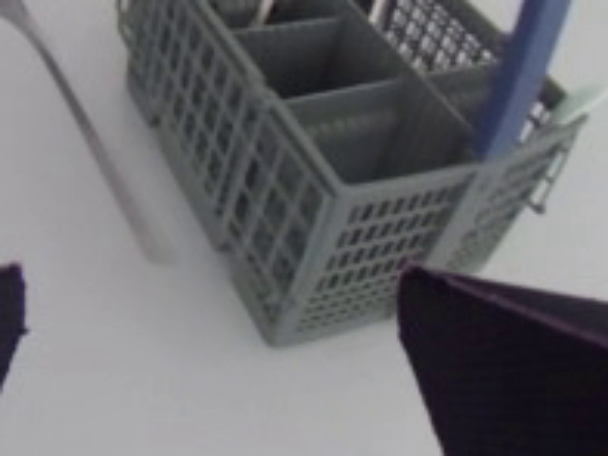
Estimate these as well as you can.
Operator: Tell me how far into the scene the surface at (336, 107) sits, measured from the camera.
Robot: approximately 29.8 cm
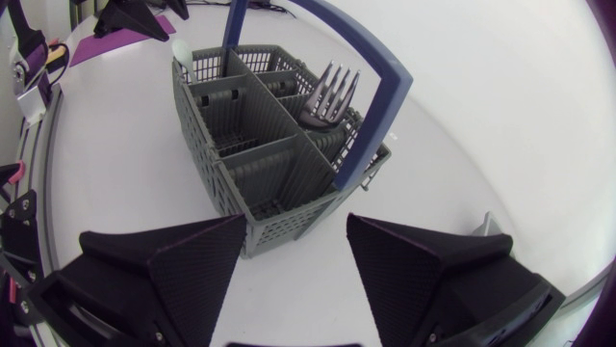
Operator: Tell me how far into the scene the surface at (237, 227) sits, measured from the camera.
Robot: approximately 9.8 cm
